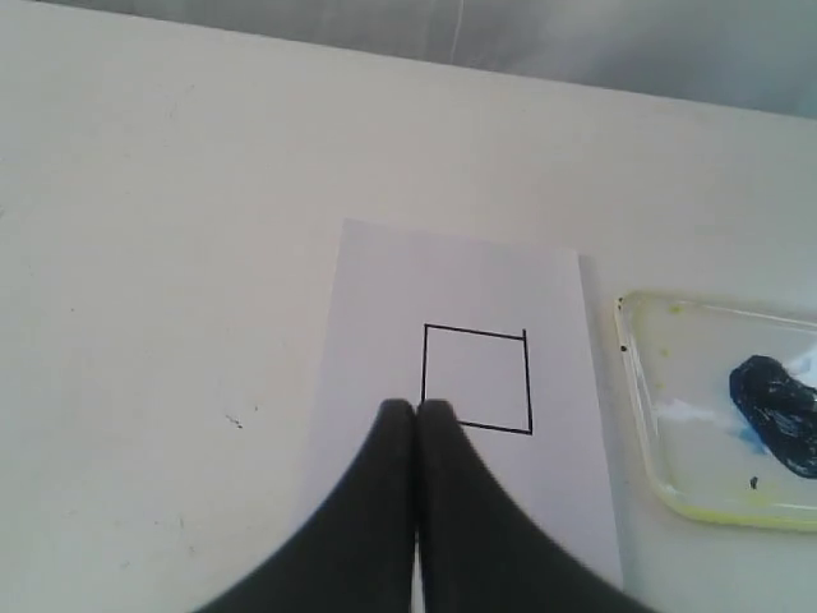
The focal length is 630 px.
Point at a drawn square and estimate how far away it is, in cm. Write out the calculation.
Location: (475, 378)
Edge pixels: (423, 371), (528, 385)
Size in the image = √((528 - 423)² + (385 - 371)²) = 106 px
Physical size ≈ 8.1 cm
Distance from the camera = focal length · physical size / size in the image = 630 · 8.1 / 106 = 48.1 cm
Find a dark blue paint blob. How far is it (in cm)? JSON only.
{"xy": [778, 414], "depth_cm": 49.2}
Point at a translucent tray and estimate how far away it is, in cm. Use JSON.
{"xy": [645, 436], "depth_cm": 46.7}
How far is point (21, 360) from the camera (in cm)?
42.5
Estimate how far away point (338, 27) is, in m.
0.752
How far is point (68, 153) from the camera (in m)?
0.545
